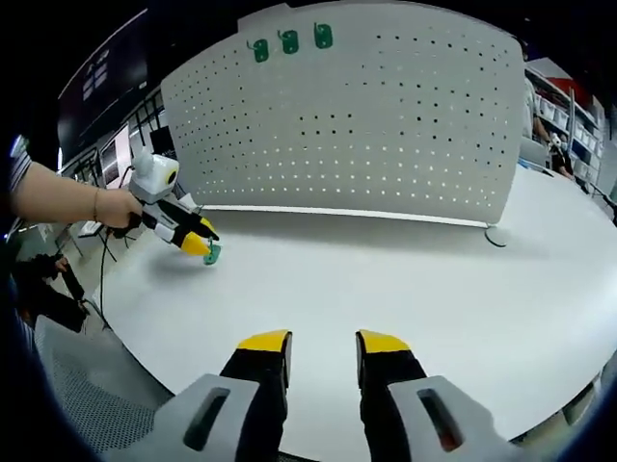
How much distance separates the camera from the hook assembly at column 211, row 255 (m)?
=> 0.310
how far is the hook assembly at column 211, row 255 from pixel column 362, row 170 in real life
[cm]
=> 28.9
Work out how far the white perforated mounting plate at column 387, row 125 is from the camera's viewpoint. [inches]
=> 10.1
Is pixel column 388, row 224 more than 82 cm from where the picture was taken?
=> No.
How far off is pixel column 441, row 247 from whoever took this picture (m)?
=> 0.279
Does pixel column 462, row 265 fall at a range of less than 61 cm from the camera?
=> Yes.
